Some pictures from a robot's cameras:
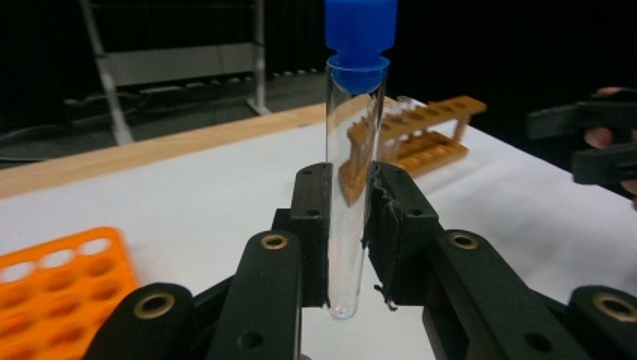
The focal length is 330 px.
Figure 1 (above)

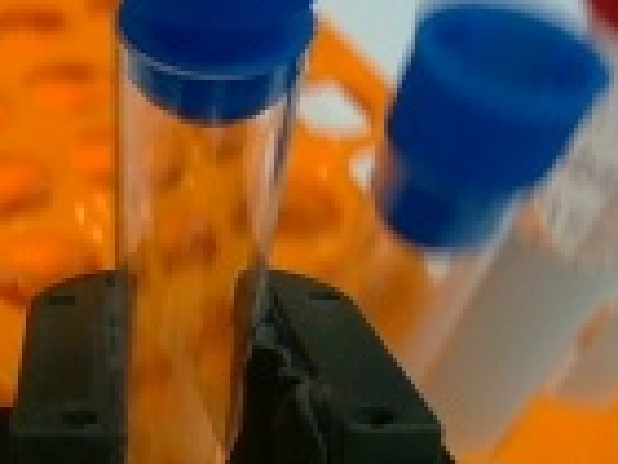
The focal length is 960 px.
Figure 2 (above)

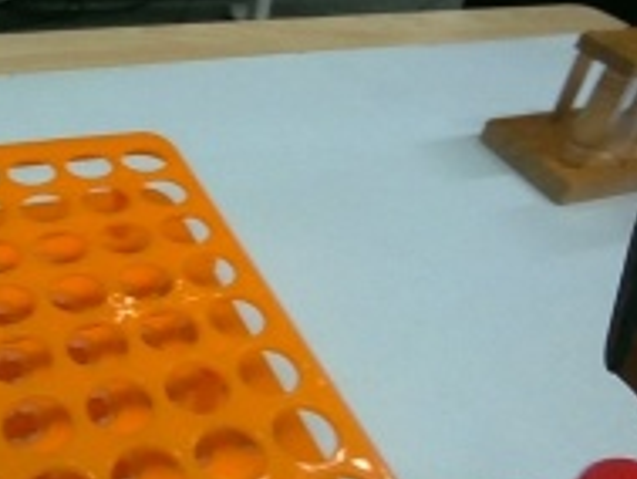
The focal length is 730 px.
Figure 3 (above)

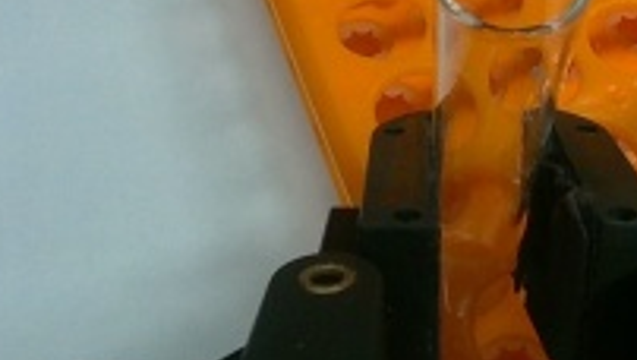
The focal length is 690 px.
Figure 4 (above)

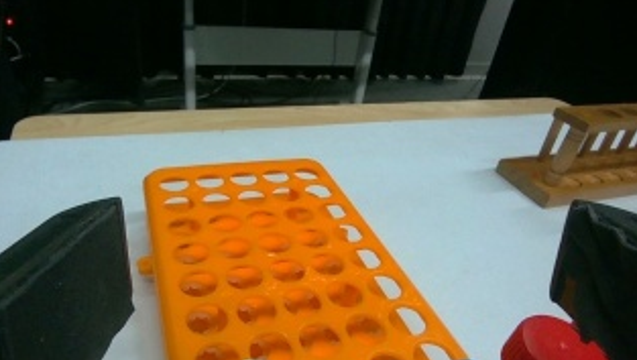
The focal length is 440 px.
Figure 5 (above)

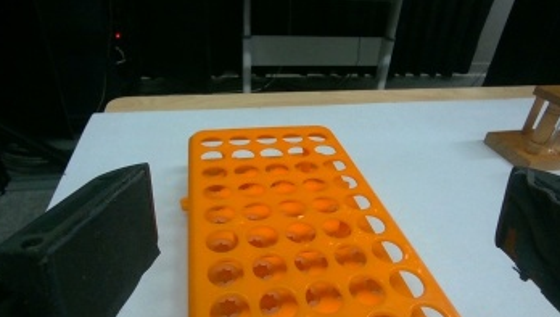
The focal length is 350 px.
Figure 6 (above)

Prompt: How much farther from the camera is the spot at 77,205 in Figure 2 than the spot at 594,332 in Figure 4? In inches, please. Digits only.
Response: 3.4

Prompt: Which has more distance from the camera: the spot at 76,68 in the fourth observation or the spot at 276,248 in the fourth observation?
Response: spot at 76,68 in the fourth observation

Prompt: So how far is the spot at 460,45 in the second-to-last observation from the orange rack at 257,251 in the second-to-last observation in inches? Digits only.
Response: 108.1

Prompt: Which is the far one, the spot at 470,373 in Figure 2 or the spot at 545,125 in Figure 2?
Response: spot at 470,373 in Figure 2

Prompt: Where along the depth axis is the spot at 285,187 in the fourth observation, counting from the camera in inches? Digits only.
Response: 7.1

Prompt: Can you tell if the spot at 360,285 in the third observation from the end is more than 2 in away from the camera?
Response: Yes

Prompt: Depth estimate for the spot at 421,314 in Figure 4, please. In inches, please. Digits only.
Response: 3.1

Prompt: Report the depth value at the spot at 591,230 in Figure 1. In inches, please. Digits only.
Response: 15.1

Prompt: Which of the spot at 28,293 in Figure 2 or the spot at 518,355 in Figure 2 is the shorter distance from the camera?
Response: spot at 518,355 in Figure 2

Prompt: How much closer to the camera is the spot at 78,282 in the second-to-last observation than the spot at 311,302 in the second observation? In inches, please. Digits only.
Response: 1.2

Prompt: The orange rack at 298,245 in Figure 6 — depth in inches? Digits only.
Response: 7.7

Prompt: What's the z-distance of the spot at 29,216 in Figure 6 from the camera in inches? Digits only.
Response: 45.8

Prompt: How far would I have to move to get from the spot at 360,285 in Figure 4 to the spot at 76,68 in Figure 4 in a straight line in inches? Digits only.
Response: 6.5

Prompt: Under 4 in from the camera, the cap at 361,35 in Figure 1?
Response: Yes

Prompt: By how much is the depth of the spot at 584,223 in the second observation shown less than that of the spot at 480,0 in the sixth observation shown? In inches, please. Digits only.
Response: 86.3

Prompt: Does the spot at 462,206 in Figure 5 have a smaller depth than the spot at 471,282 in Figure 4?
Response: No

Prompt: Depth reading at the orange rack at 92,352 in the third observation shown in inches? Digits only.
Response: 8.2

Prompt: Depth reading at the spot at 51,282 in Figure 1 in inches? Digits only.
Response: 8.3

